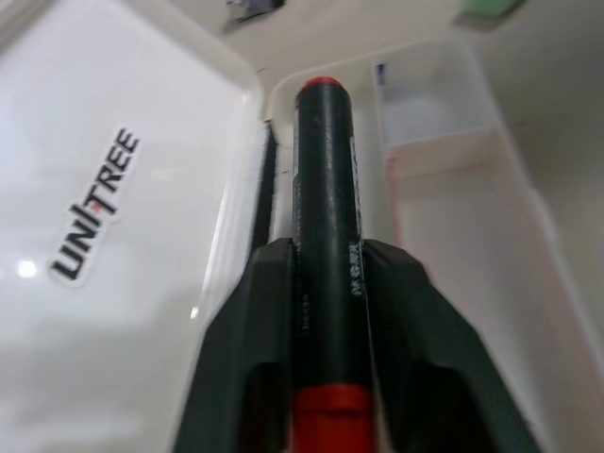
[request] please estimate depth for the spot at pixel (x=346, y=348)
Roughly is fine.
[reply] 79 millimeters.
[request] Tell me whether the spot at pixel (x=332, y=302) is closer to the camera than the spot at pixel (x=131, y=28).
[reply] Yes.
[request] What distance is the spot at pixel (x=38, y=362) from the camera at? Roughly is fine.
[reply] 79 millimeters.
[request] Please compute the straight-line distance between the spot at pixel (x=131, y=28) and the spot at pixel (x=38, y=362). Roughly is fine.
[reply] 122 millimeters.
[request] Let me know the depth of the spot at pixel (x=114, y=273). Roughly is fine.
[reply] 98 millimeters.
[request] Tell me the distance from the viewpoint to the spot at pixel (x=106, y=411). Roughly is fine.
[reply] 83 millimeters.
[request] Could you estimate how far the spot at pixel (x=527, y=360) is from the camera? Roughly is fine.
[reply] 88 millimeters.
